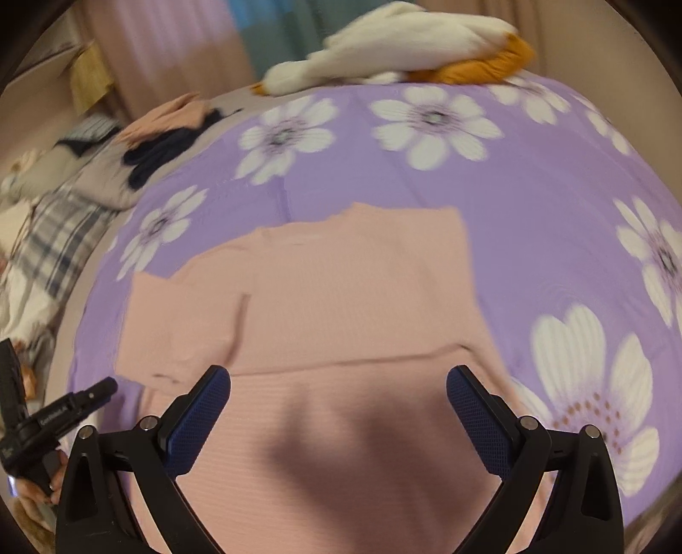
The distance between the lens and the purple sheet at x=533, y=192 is 10.0 inches.
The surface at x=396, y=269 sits 9.2 inches from the camera.
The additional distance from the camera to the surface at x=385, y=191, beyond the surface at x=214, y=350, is 3.4 inches.
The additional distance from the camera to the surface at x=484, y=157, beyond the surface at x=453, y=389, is 7.9 inches.
